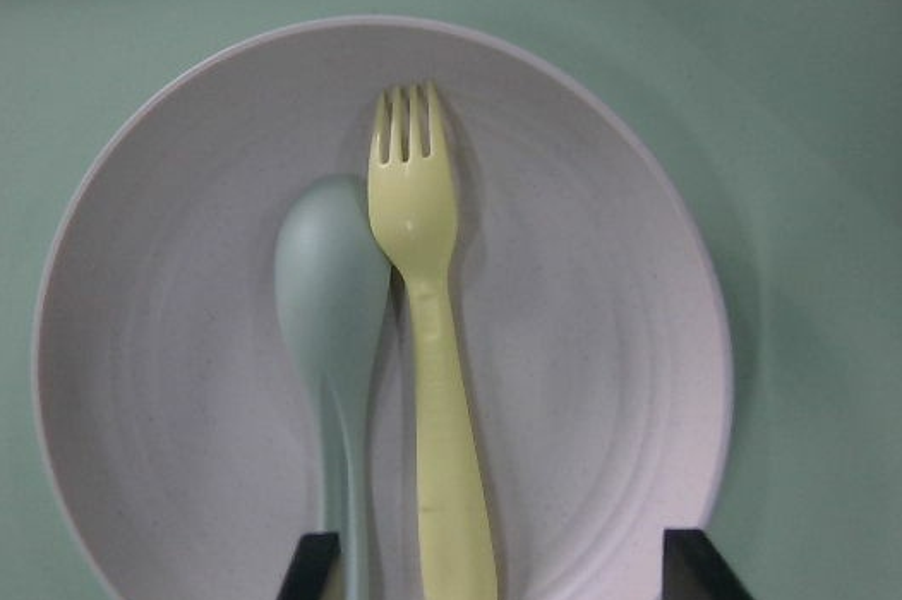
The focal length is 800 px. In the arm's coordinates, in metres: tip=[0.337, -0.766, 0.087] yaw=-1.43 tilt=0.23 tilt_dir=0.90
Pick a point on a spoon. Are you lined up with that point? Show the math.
Spoon: pixel (331, 271)
Where the gripper would land: (525, 496)
Offset right in the image ≈ -0.051 m
Offset up in the image ≈ 0.066 m
Image right, in the arm's axes = (cos(yaw), sin(yaw)) = (cos(-1.43), sin(-1.43)) = (0.140, -0.990)
Image up, in the arm's axes = (-sin(yaw), cos(yaw)) = (0.990, 0.140)
Move = offset right × image right + offset up × image up = -0.051 × (0.140, -0.990) + 0.066 × (0.990, 0.140) = (0.058, 0.060) m
Goal = tip + move = (0.337, -0.766) + (0.058, 0.060) = (0.395, -0.706) m
Length of the move = √(0.058² + 0.060²) = 0.083 m
Lined up (within 0.02 m)? 0.083 ≥ 0.02, so no
